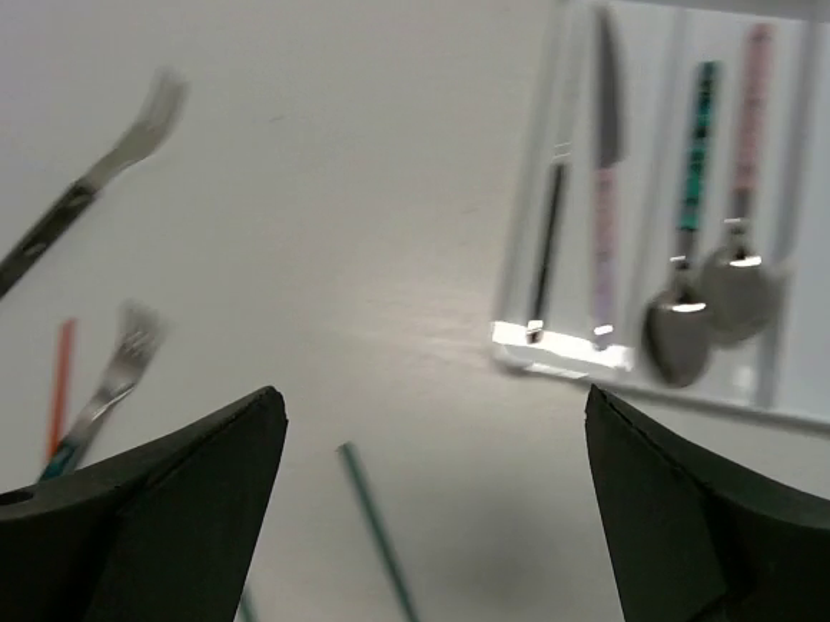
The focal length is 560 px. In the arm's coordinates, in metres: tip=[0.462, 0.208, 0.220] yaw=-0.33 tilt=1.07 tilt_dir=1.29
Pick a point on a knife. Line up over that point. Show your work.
Knife: at (608, 49)
Going straight down, the gripper lands at: (480, 424)
Gap right in the image ≈ 0.088 m
Gap up in the image ≈ 0.247 m
Image right, in the arm's axes = (cos(yaw), sin(yaw)) = (cos(-0.33), sin(-0.33)) = (0.946, -0.324)
Image up, in the arm's axes = (-sin(yaw), cos(yaw)) = (0.324, 0.946)
Move = gap right × image right + gap up × image up = 0.088 × (0.946, -0.324) + 0.247 × (0.324, 0.946) = (0.163, 0.205) m
Target = tip + move = (0.462, 0.208) + (0.163, 0.205) = (0.625, 0.413) m
Distance to move = √(0.163² + 0.205²) = 0.262 m
Already lined up (within 0.02 m)? 0.262 ≥ 0.02, so no
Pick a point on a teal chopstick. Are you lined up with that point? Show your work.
Teal chopstick: at (348, 452)
Going straight down, the gripper lands at: (480, 424)
Gap right in the image ≈ -0.083 m
Gap up in the image ≈ -0.018 m
Image right, in the arm's axes = (cos(yaw), sin(yaw)) = (cos(-0.33), sin(-0.33)) = (0.946, -0.324)
Image up, in the arm's axes = (-sin(yaw), cos(yaw)) = (0.324, 0.946)
Move = gap right × image right + gap up × image up = -0.083 × (0.946, -0.324) + (-0.018) × (0.324, 0.946) = (-0.084, 0.010) m
Target = tip + move = (0.462, 0.208) + (-0.084, 0.010) = (0.378, 0.218) m
Distance to move = √((-0.084)² + 0.010²) = 0.085 m
Lined up (within 0.02 m)? 0.085 ≥ 0.02, so no
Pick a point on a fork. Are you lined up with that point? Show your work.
Fork: at (150, 127)
Going straight down, the gripper lands at: (480, 424)
Gap right in the image ≈ -0.235 m
Gap up in the image ≈ 0.209 m
Image right, in the arm's axes = (cos(yaw), sin(yaw)) = (cos(-0.33), sin(-0.33)) = (0.946, -0.324)
Image up, in the arm's axes = (-sin(yaw), cos(yaw)) = (0.324, 0.946)
Move = gap right × image right + gap up × image up = -0.235 × (0.946, -0.324) + 0.209 × (0.324, 0.946) = (-0.155, 0.274) m
Target = tip + move = (0.462, 0.208) + (-0.155, 0.274) = (0.307, 0.482) m
Distance to move = √((-0.155)² + 0.274²) = 0.315 m
Lined up (within 0.02 m)? 0.315 ≥ 0.02, so no
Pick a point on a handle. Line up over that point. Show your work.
Handle: at (80, 195)
Going straight down, the gripper lands at: (480, 424)
Gap right in the image ≈ -0.283 m
Gap up in the image ≈ 0.159 m
Image right, in the arm's axes = (cos(yaw), sin(yaw)) = (cos(-0.33), sin(-0.33)) = (0.946, -0.324)
Image up, in the arm's axes = (-sin(yaw), cos(yaw)) = (0.324, 0.946)
Move = gap right × image right + gap up × image up = -0.283 × (0.946, -0.324) + 0.159 × (0.324, 0.946) = (-0.216, 0.242) m
Target = tip + move = (0.462, 0.208) + (-0.216, 0.242) = (0.246, 0.450) m
Distance to move = √((-0.216)² + 0.242²) = 0.324 m
Already lined up (within 0.02 m)? 0.324 ≥ 0.02, so no
